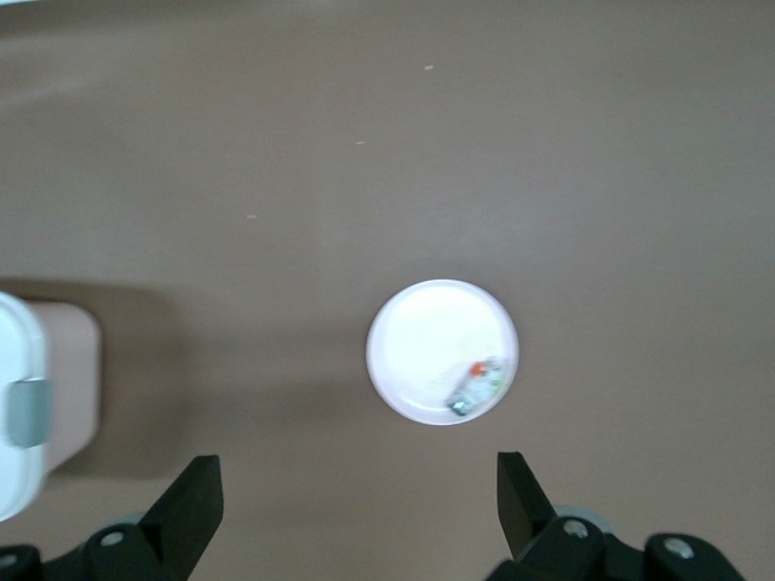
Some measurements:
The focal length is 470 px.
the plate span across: 0.189 m.
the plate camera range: 0.602 m.
